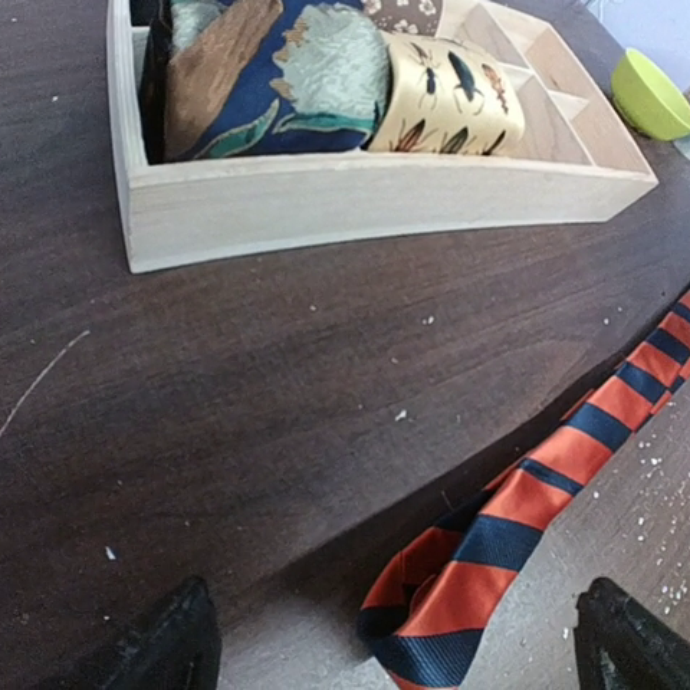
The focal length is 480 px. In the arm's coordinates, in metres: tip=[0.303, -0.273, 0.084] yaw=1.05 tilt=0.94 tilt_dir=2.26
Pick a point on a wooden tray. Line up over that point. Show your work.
Wooden tray: at (577, 168)
Where the gripper would land: (305, 590)
Gap right in the picture ≈ 0.111 m
Gap up in the picture ≈ 0.195 m
Picture right, in the arm's axes = (cos(yaw), sin(yaw)) = (cos(1.05), sin(1.05)) = (0.498, 0.867)
Picture up, in the arm's axes = (-sin(yaw), cos(yaw)) = (-0.867, 0.498)
Move = gap right × picture right + gap up × picture up = 0.111 × (0.498, 0.867) + 0.195 × (-0.867, 0.498) = (-0.114, 0.193) m
New position = tip + move = (0.303, -0.273) + (-0.114, 0.193) = (0.189, -0.080) m
Distance to move = √((-0.114)² + 0.193²) = 0.224 m
Lined up to begin with (within 0.02 m)? 0.224 ≥ 0.02, so no
